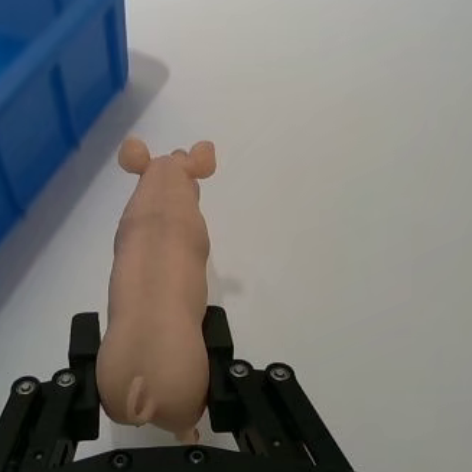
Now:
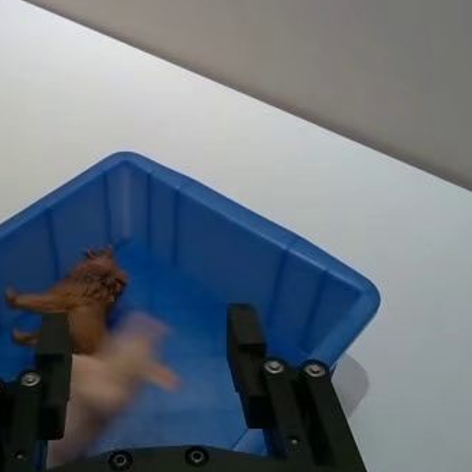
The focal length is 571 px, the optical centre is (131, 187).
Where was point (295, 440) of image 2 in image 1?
on the gripper
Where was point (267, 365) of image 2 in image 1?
on the gripper
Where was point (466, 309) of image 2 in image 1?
out of view
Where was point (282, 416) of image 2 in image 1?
on the gripper
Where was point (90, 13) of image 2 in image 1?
out of view
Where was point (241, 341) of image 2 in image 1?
on the gripper
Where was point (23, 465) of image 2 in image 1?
on the gripper
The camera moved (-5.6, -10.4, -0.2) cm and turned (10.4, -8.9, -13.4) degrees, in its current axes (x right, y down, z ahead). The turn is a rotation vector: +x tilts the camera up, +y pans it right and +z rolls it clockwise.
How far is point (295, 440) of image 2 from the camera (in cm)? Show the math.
Match in image 1: it moves with the camera, so can't triangulate
Estimated depth ≈ 12.8 cm
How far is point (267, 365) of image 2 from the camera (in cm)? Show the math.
Match in image 1: it moves with the camera, so can't triangulate
Estimated depth ≈ 14.9 cm
